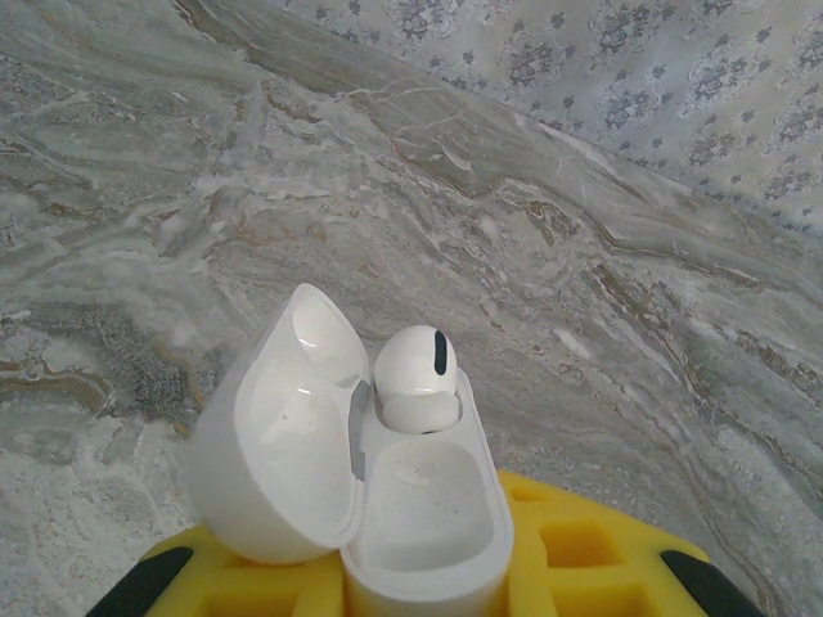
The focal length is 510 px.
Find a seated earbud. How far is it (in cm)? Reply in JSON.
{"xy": [416, 366], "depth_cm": 8.2}
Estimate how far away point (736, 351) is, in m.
0.440
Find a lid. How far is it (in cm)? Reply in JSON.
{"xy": [296, 513], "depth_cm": 5.5}
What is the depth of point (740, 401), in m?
0.409
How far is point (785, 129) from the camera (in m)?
0.516
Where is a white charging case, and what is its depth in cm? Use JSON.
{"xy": [298, 476], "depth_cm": 5.8}
